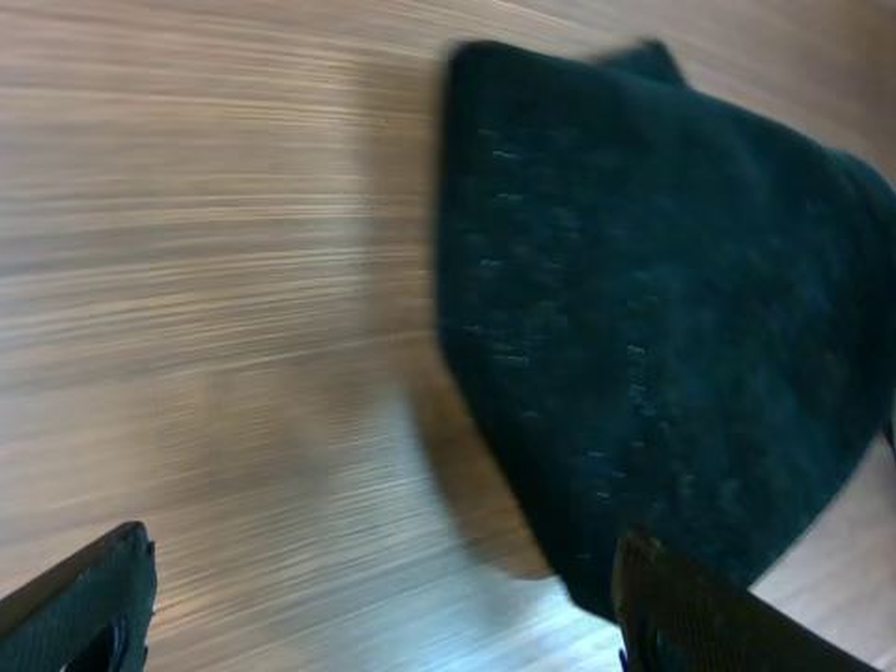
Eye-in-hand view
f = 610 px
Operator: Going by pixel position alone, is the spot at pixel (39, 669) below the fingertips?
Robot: Yes.
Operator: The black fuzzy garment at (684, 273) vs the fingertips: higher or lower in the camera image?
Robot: In the camera image, the black fuzzy garment at (684, 273) appears higher than the fingertips.
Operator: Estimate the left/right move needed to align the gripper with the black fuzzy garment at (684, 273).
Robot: Maybe 6 in to the right.
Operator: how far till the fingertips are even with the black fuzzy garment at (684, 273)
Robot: That'd be 9 in.
